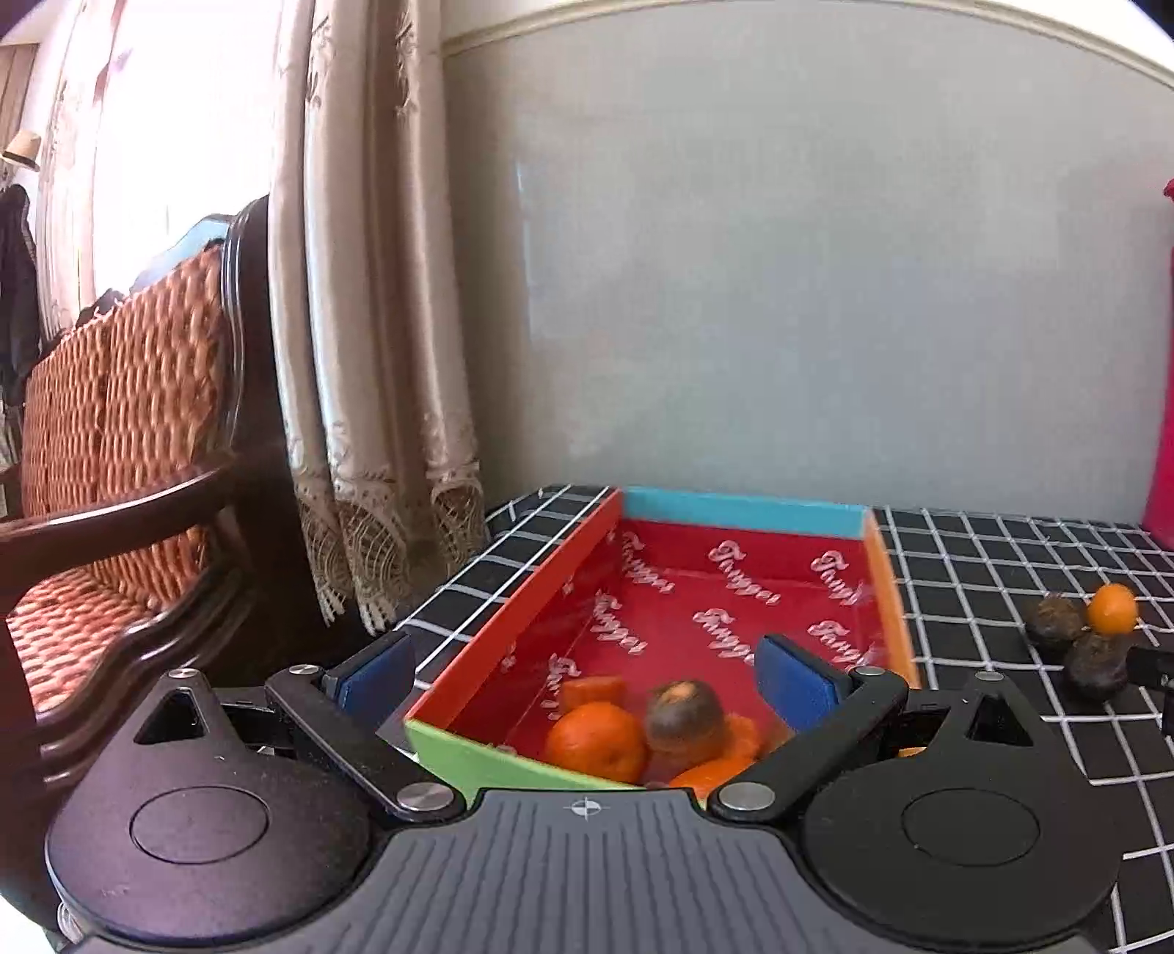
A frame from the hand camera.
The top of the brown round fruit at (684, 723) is 5.1 cm above the table.
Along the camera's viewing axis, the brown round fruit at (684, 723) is 18.0 cm out.
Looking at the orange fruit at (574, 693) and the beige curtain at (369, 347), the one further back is the beige curtain.
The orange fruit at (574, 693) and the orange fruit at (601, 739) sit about 4.2 cm from each other.
